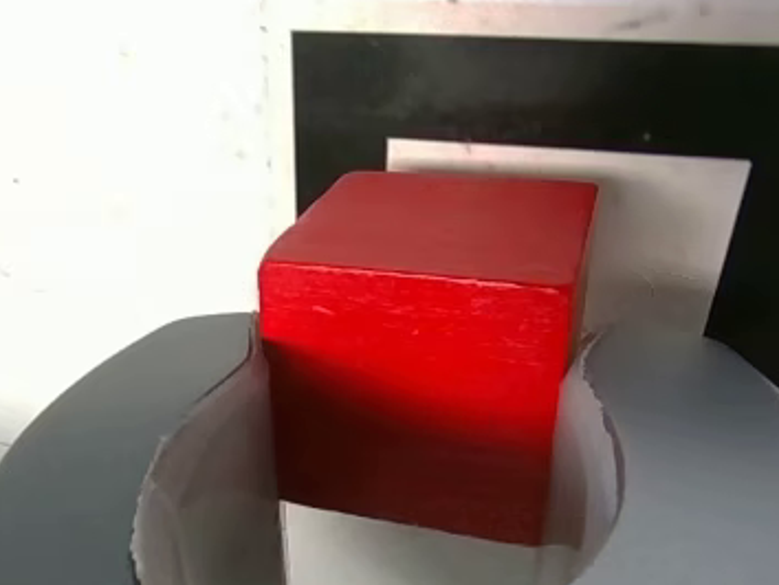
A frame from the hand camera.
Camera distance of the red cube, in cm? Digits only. 10.6
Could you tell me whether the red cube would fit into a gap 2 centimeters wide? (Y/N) N.
